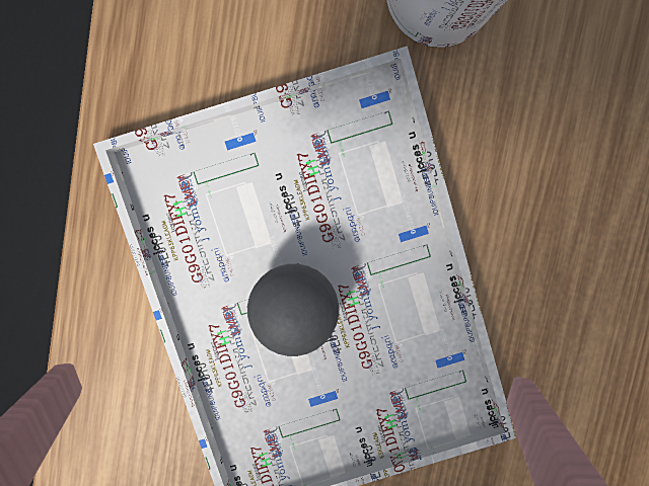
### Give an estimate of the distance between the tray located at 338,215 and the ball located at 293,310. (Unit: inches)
2.4 inches

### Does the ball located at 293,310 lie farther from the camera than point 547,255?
no

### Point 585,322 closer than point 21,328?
yes

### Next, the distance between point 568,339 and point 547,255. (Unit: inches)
1.9 inches

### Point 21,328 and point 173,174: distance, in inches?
44.9 inches

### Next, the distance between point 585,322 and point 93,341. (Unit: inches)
10.3 inches

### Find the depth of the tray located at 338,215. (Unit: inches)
8.9 inches

